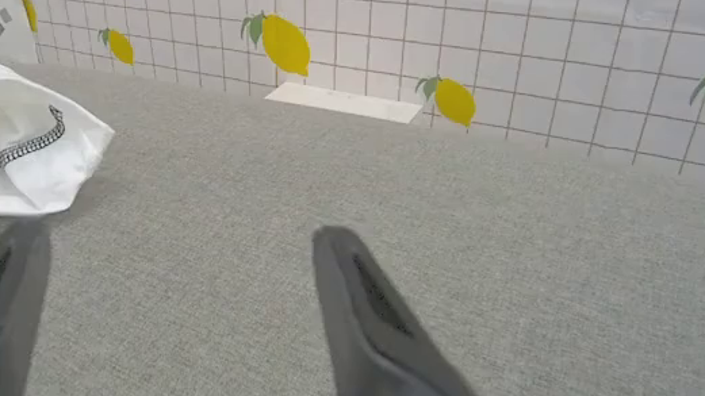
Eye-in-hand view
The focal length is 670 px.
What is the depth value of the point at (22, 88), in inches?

12.0 in

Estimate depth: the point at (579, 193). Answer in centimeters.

38.6 cm

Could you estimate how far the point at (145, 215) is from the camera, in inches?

13.3 in

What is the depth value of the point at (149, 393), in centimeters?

24.3 cm

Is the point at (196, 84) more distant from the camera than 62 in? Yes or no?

no

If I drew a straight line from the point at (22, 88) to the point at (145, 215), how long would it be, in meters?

0.091 m

